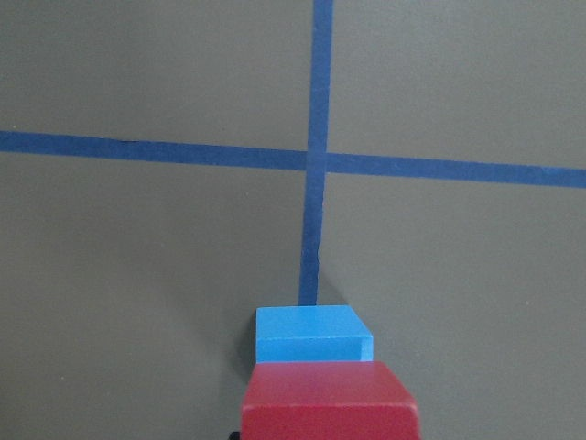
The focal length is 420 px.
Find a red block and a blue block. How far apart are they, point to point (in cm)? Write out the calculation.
Red block: at (296, 401), depth ≈ 12.8 cm
Blue block: at (299, 334), depth ≈ 17.8 cm
Offset across the image ≈ 0.7 cm
Depth offset = 17.8 − 12.8 = 5.0 cm
Total distance = √(offset across the image² + depth offset²) = √(0.7² + 5.0²) = 5.0 cm
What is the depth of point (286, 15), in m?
0.207
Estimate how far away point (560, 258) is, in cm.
22.7
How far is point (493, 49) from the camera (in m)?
0.215
